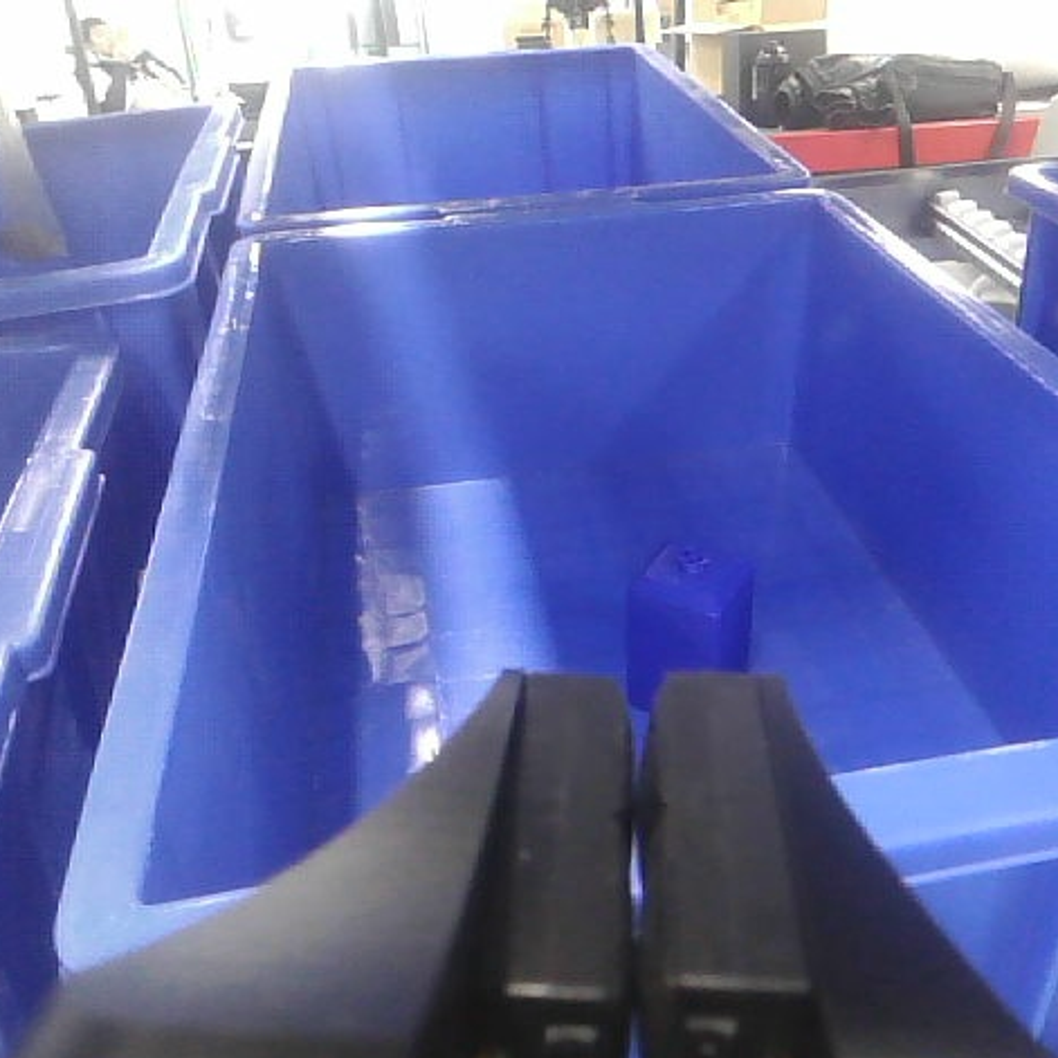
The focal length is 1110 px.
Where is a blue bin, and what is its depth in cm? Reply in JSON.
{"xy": [430, 135], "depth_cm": 105.9}
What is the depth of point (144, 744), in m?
0.287
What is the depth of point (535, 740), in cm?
11.1
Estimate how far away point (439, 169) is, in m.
1.071
